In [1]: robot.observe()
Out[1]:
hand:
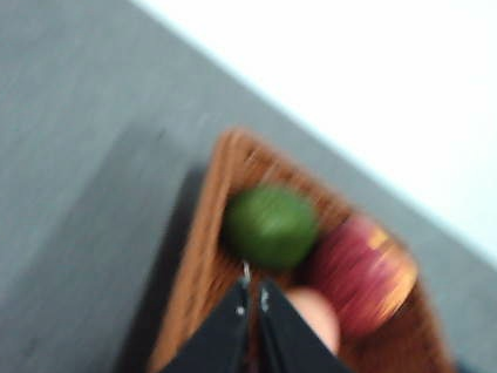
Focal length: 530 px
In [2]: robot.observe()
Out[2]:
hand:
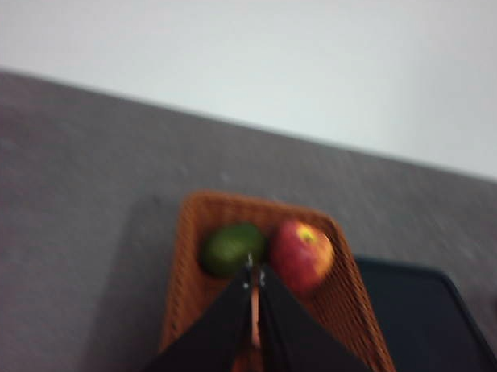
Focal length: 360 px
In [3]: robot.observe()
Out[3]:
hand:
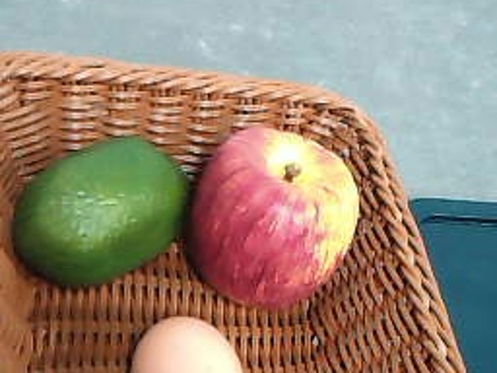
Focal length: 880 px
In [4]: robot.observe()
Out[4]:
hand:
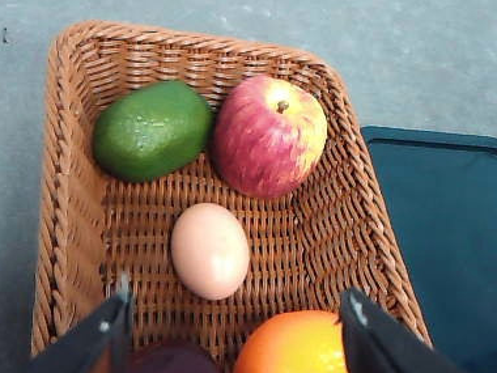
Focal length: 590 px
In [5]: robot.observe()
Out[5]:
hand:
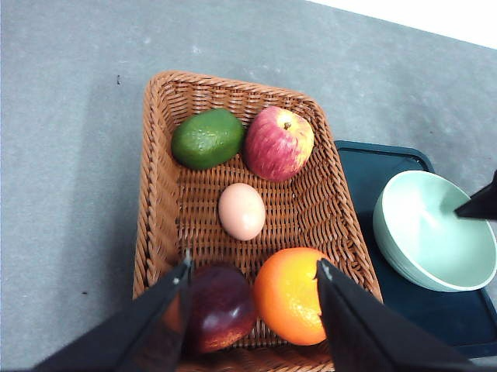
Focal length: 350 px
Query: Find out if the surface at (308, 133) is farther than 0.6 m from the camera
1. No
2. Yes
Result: 1.
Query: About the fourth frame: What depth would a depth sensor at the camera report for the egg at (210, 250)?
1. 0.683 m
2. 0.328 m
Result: 2.
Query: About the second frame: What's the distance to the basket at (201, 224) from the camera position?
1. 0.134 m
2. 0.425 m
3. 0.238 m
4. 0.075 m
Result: 2.
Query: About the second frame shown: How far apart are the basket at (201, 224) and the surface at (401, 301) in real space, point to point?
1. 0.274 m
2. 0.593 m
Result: 1.
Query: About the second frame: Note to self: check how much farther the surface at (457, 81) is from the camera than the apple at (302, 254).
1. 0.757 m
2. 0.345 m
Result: 2.
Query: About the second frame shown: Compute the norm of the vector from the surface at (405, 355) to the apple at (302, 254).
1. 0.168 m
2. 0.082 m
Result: 1.
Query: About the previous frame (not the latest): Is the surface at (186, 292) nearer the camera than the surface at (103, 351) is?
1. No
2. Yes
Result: 1.
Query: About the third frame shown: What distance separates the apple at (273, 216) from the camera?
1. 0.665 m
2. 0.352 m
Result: 2.
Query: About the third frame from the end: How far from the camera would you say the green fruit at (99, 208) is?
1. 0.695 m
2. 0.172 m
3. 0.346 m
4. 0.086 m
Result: 3.
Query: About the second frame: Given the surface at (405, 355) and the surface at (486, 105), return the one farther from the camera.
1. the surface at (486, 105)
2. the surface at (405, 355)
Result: 1.
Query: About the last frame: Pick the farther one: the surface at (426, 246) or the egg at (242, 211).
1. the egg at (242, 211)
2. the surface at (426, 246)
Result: 2.
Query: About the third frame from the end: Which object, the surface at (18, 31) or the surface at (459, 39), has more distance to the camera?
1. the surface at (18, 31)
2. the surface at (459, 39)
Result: 2.
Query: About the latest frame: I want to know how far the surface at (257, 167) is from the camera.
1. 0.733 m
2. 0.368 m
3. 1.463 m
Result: 2.
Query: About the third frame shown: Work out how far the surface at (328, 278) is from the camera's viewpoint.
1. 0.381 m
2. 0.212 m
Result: 1.
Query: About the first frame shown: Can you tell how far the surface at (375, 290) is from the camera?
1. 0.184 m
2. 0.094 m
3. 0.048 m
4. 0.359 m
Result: 4.
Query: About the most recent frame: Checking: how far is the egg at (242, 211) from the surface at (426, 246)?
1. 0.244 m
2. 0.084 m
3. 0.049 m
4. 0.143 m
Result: 1.
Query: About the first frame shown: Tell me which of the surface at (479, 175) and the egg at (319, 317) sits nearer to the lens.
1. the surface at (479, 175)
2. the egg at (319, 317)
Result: 2.
